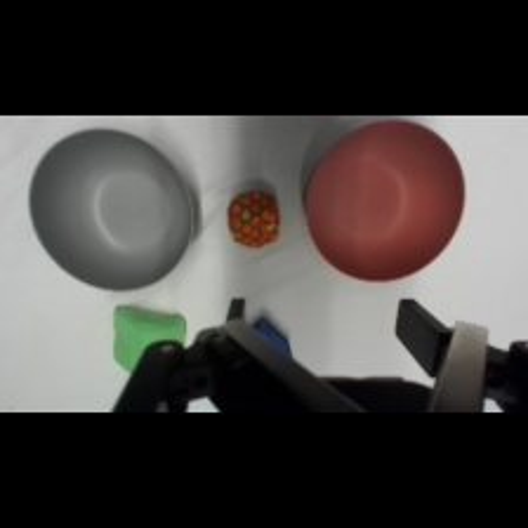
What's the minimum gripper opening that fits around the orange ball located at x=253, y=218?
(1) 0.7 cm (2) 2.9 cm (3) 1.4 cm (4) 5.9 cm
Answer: (4)
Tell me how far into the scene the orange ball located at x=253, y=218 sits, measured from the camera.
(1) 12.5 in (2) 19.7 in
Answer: (1)
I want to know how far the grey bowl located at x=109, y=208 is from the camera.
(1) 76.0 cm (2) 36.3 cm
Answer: (2)
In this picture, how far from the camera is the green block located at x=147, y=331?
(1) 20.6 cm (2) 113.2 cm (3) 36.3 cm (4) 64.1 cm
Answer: (3)
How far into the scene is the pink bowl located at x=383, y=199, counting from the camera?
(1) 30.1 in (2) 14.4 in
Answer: (2)
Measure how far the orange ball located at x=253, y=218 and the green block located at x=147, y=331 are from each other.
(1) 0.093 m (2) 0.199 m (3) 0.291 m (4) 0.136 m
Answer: (2)
